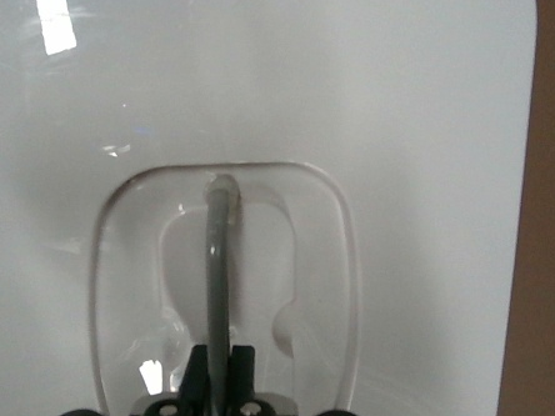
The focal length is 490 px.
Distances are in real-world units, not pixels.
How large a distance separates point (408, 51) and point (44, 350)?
18.4 centimetres

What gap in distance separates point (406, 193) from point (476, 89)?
48mm

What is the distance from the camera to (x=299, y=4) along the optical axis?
178 mm

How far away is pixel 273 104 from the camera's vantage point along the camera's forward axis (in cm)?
18.5

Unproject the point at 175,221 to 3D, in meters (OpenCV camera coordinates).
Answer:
(-0.039, 0.005, 0.186)

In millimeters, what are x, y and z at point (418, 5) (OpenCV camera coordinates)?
(53, -76, 185)

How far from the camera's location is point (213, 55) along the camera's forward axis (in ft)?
0.578

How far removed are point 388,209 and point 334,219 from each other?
23 millimetres

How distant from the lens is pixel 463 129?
0.197m

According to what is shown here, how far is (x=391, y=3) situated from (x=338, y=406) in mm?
168

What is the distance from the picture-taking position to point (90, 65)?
0.171 metres

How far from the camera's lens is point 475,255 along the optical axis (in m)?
0.207

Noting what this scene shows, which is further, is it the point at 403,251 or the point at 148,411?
the point at 403,251

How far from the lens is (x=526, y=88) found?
0.196 m

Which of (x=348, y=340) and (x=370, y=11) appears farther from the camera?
(x=348, y=340)

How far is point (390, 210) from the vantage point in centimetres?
20.2

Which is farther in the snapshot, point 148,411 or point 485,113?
point 485,113
